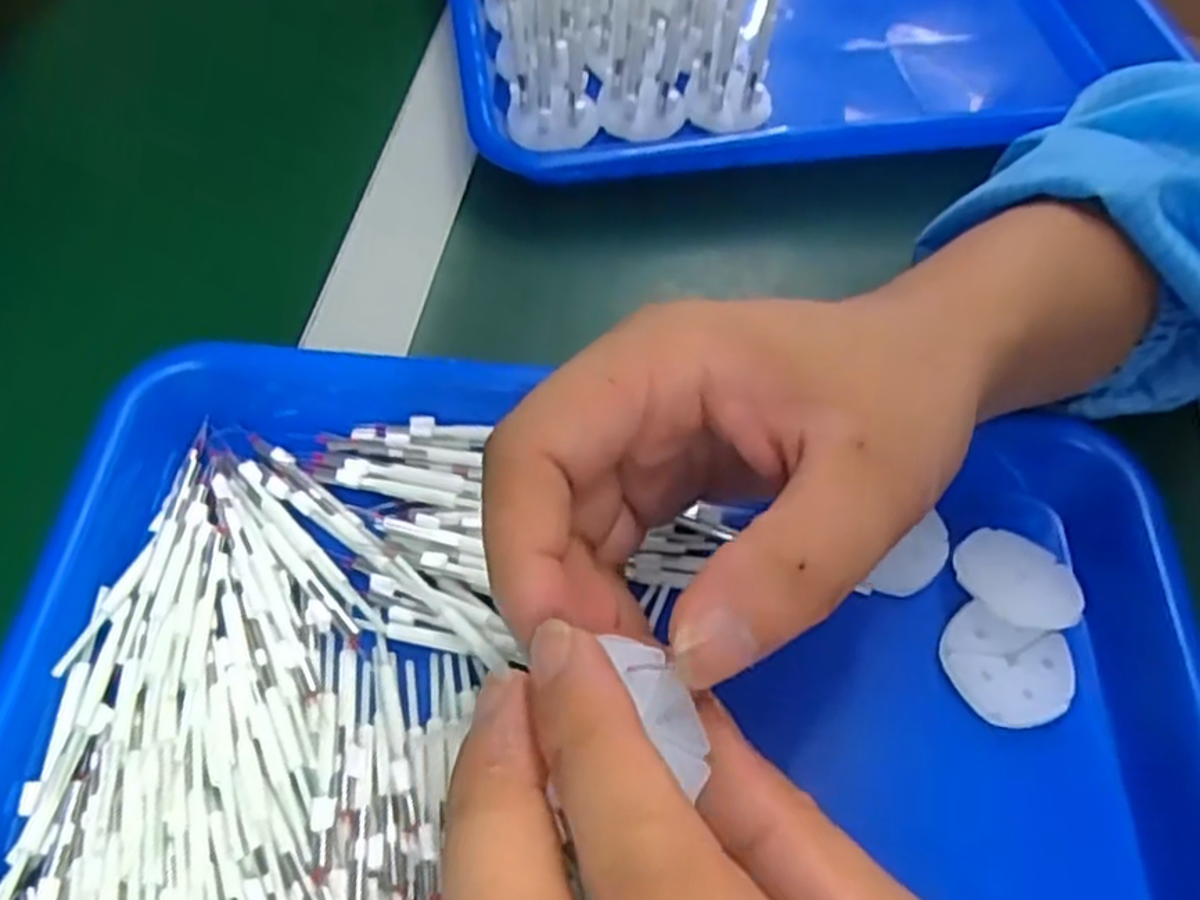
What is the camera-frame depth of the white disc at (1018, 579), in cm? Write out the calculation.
Opposite edges: (960, 543), (1080, 619)
Actual span parallel to the image plane ≈ 4.5 cm
Apparent span = √((1080 − 960)² + (619 − 543)²) = 142 px
Focal length ≈ 890 px
Depth = focal length × actual span / apparent span = 890 × 4.5 / 142 = 28.2 cm
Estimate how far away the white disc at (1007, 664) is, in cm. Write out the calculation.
Opposite edges: (939, 641), (1075, 694)
Actual span parallel to the image plane ≈ 4.3 cm
Apparent span = √((1075 − 939)² + (694 − 641)²) = 146 px
Depth = focal length × actual span / apparent span = 890 × 4.3 / 146 = 26.2 cm
